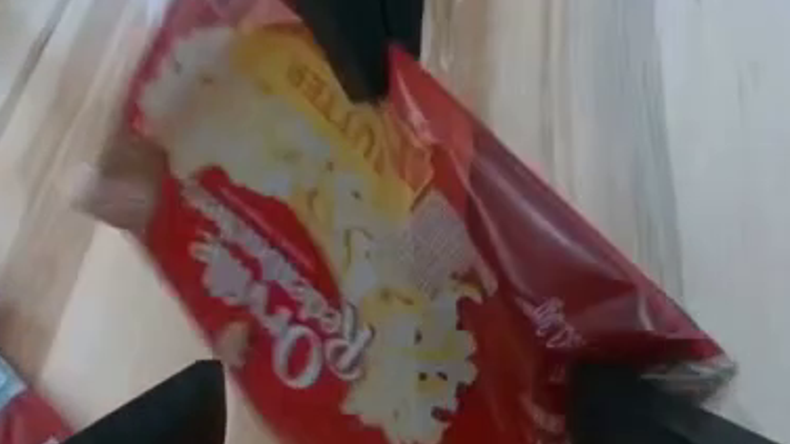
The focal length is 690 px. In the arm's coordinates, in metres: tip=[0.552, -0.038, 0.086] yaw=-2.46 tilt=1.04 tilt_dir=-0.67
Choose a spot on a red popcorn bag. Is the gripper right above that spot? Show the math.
Red popcorn bag: at (398, 285)
Spot straight below the gripper: (434, 441)
Gap right in the image ≈ -0.001 m
Gap up in the image ≈ 0.024 m
Image right, in the arm's axes = (cos(yaw), sin(yaw)) = (cos(-2.46), sin(-2.46)) = (-0.777, -0.630)
Image up, in the arm's axes = (-sin(yaw), cos(yaw)) = (0.630, -0.777)
Move = gap right × image right + gap up × image up = -0.001 × (-0.777, -0.630) + 0.024 × (0.630, -0.777) = (0.016, -0.018) m
New position = tip + move = (0.552, -0.038) + (0.016, -0.018) = (0.568, -0.056) m
Distance to move = √(0.016² + (-0.018)²) = 0.024 m
Lined up (within 0.02 m)? 0.024 ≥ 0.02, so no
